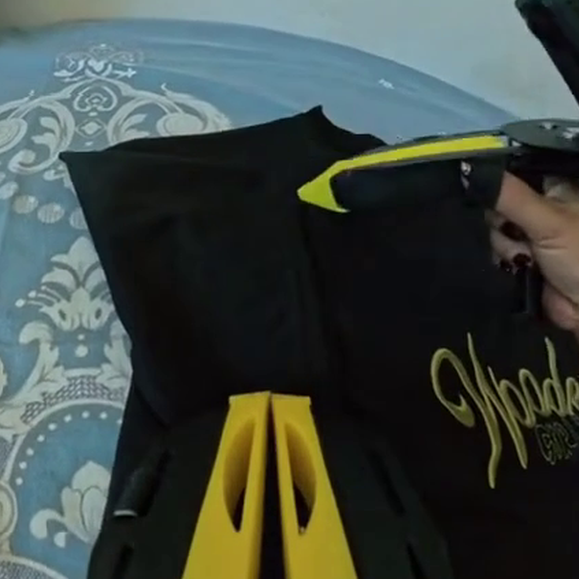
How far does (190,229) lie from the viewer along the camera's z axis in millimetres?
230

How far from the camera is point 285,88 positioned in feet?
1.400

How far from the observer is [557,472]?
0.217 meters

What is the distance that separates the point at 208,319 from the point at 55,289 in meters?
0.094

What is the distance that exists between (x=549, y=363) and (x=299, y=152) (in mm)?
277

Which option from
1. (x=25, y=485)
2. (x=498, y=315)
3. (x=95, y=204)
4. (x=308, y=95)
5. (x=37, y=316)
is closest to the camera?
(x=25, y=485)

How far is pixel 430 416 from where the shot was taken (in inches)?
8.45

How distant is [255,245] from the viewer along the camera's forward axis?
24.0 cm

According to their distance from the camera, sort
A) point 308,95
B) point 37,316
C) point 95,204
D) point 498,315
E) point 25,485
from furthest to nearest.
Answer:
point 308,95 > point 498,315 > point 95,204 > point 37,316 > point 25,485

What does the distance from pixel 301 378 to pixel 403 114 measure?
42.8cm

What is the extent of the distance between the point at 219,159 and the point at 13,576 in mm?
293

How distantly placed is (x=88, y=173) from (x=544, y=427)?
1.218 feet

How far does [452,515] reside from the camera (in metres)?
0.178

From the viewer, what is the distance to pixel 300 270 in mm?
239

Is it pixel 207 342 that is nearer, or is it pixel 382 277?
pixel 207 342

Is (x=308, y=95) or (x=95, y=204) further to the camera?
(x=308, y=95)

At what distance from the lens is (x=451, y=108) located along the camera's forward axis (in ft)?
1.897

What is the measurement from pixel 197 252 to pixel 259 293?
4.3cm

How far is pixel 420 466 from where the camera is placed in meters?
0.192

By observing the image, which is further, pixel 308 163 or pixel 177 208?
pixel 308 163

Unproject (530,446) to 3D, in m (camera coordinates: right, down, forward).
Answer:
(0.171, 0.097, 0.223)

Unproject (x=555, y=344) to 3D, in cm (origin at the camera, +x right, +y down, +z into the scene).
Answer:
(24.5, 3.4, 30.9)

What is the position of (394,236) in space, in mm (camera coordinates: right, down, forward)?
(84, -45, 311)
